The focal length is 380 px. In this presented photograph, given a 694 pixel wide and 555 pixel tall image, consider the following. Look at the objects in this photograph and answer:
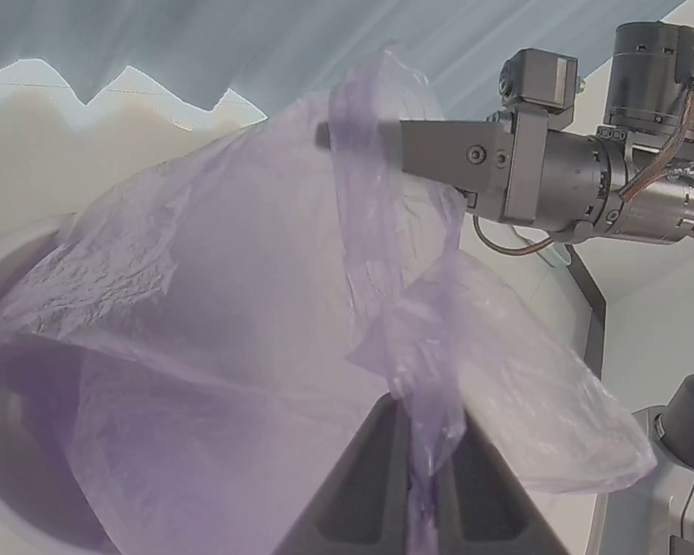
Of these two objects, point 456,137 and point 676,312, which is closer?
point 456,137

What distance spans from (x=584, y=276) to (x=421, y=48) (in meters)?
1.546

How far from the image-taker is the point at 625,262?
5.286 ft

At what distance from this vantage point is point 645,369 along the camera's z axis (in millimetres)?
1267

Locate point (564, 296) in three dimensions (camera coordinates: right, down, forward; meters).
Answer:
(0.992, 0.121, 1.597)

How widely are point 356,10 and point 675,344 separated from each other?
1641 mm

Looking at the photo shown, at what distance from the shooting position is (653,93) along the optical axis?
13.2 centimetres

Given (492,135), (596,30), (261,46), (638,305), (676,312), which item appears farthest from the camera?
(638,305)

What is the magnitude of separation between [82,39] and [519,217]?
59.5 cm

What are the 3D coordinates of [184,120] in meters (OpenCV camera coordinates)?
(-0.311, -0.277, 0.655)

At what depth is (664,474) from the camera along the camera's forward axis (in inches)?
9.74

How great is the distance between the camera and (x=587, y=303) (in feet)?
5.762

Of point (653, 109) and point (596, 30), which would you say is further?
point (596, 30)

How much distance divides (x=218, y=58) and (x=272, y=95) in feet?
0.584

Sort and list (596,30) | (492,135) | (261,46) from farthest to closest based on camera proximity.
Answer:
(596,30), (261,46), (492,135)

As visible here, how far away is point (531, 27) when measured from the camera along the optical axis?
82.1cm

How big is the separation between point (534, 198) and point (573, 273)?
1.966 metres

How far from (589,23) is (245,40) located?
1.102 meters

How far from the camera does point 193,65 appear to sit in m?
0.574

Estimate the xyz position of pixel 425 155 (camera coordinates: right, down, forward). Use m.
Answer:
(0.028, -0.044, 0.131)

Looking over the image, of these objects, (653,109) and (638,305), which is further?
(638,305)

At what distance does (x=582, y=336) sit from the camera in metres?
1.537

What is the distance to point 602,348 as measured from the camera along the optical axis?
60.35 inches
